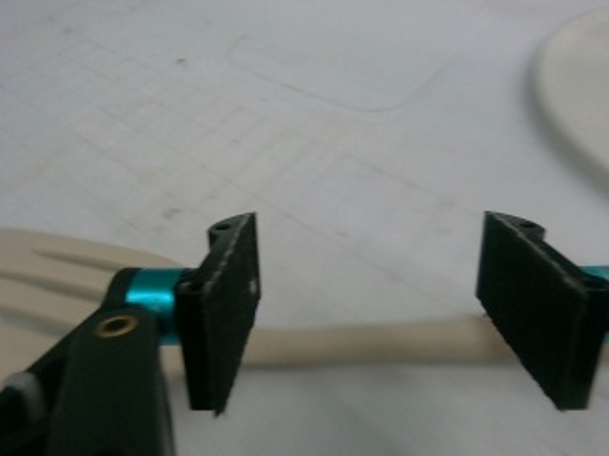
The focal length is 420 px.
In this photo, of the slotted spatula at (56, 285) and the surface at (269, 413), the more distant one is the slotted spatula at (56, 285).
The surface at (354, 373) is at a depth of 14.4 centimetres.
In this image, the depth of the surface at (78, 156) is roughly 24.2 centimetres.
The surface at (88, 23) lies at roughly 35.6 centimetres from the camera.
Along the camera's viewing axis, the surface at (145, 287) is 7.8 centimetres out.
Between the slotted spatula at (56, 285) and the surface at (354, 373), the distance is 13.5 centimetres.
The z-distance from the camera to the surface at (16, 204) is 22.3 centimetres.
Looking through the camera, the surface at (602, 44) is about 23.0 centimetres away.
